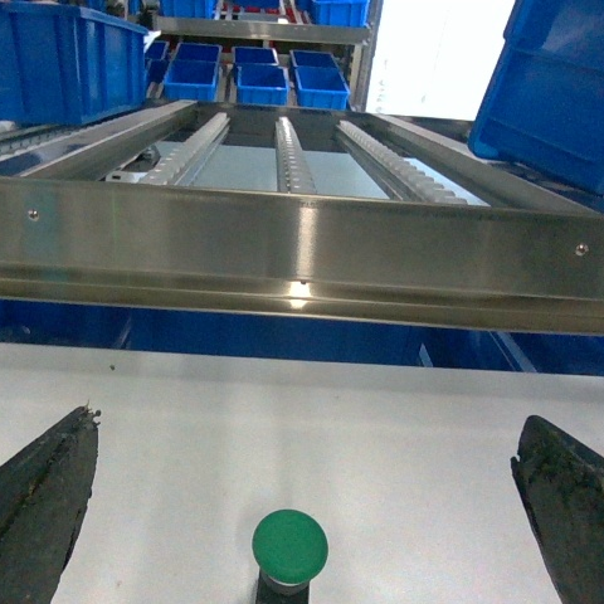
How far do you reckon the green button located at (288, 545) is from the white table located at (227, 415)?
~17.8 cm
